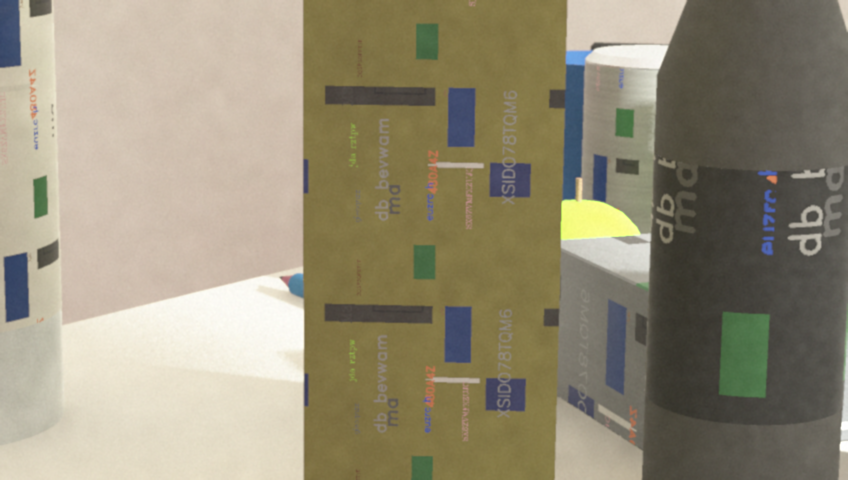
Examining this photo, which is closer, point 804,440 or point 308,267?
point 308,267

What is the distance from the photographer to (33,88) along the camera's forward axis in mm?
632

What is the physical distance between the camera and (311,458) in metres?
0.50

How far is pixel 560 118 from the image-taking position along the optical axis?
0.48 m

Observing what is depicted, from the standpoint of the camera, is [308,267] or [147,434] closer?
[308,267]

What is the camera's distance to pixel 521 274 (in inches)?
19.07

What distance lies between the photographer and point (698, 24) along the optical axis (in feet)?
1.75

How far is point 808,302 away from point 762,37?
78 millimetres

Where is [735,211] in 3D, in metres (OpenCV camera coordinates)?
(0.089, -0.008, 0.528)

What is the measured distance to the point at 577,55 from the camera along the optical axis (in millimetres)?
1010

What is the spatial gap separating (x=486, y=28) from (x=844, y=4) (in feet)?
11.44

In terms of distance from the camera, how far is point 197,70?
4.11 m

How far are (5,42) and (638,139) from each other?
0.35 m

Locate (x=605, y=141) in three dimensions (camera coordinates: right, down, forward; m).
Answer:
(0.086, -0.047, 0.878)

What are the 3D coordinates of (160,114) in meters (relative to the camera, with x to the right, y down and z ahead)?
(-0.589, -0.281, 4.148)

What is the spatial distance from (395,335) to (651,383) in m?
0.11

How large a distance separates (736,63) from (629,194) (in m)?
0.35

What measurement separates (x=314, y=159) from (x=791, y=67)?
0.460ft

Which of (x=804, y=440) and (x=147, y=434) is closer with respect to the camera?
(x=804, y=440)

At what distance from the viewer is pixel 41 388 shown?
653 millimetres

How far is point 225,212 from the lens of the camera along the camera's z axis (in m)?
4.17

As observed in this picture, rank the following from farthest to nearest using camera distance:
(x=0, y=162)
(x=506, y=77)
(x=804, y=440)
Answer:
(x=0, y=162) → (x=804, y=440) → (x=506, y=77)

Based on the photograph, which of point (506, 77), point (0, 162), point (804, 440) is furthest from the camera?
point (0, 162)
